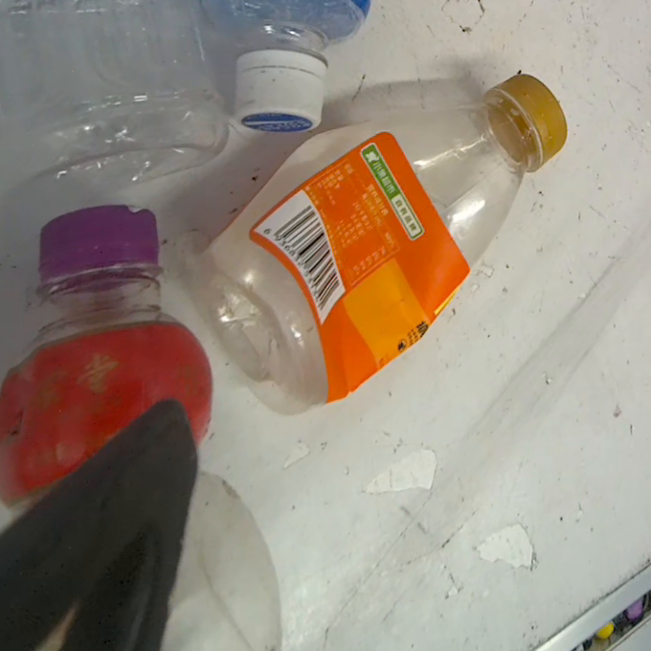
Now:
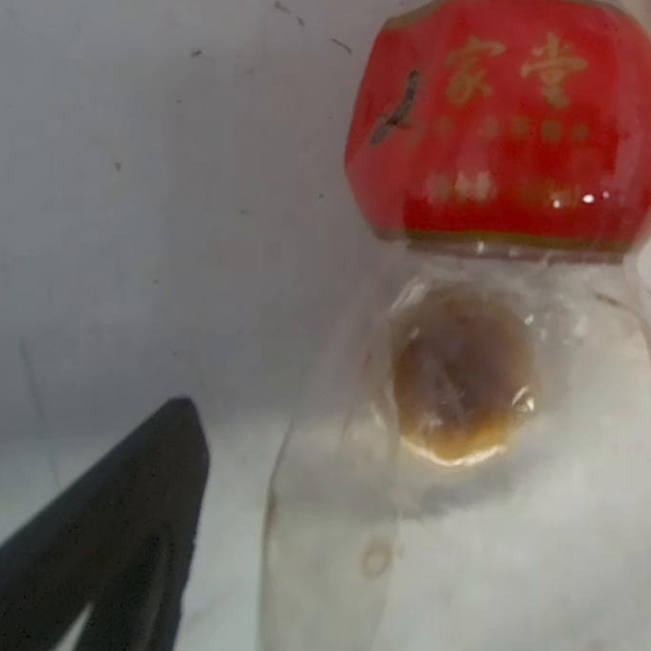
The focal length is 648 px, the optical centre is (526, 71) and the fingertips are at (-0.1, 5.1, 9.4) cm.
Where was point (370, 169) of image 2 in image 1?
[0, 465]
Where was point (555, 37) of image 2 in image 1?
[103, 353]
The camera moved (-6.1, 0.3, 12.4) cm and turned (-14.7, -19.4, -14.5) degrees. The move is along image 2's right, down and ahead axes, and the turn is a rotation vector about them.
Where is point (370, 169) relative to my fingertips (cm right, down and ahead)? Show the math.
Same point in image 1: (0, 465)
Lens distortion: small
Corrected for the turn = (0, 465) rotated by (14.7, 19.4, 14.5) degrees = (279, 136)
Shift in x = 279 - 370 = -91 px
Pixels from centre = 279 - 526 = -247 px
Depth = (focal length × move right - pixels from centre × move ahead) / shift = (648 × (-6.1) - (-247) × 12.4) / (-91) = (-3952.8 - (-3062.8)) / (-91) = -890 / (-91) = 9.8 cm
Right of the camera = (x - centre x) × depth / focal length = (370 - 526) × 9.8 / 648 = -2.4 cm
Down from the camera = (y - centre y) × depth / focal length = (169 - 71) × 9.8 / 648 = 1.5 cm
From the fingertips = (right, down, depth) - fingertips = (-2.4, 1.5, 9.8) - (-0.1, 5.1, 9.4) = (-2.3, -3.6, 0.4) cm
Would closing now pinch that exact spot? no
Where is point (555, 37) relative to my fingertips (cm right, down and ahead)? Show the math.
Same point in image 1: (103, 353)
Lens distortion: small
Corrected for the turn = (103, 353) rotated by (14.7, 19.4, 14.5) degrees = (354, 80)
Shift in x = 354 - 555 = -201 px
Pixels from centre = 354 - 526 = -172 px
Depth = (focal length × move right - pixels from centre × move ahead) / shift = (648 × (-6.1) - (-172) × 12.4) / (-201) = (-3952.8 - (-2132.8)) / (-201) = -1820 / (-201) = 9.1 cm
Right of the camera = (x - centre x) × depth / focal length = (555 - 526) × 9.1 / 648 = 0.4 cm
Down from the camera = (y - centre y) × depth / focal length = (37 - 71) × 9.1 / 648 = -0.5 cm
From the fingertips = (right, down, depth) - fingertips = (0.4, -0.5, 9.1) - (-0.1, 5.1, 9.4) = (0.5, -5.6, -0.3) cm
Would closing now pinch that exact spot? no
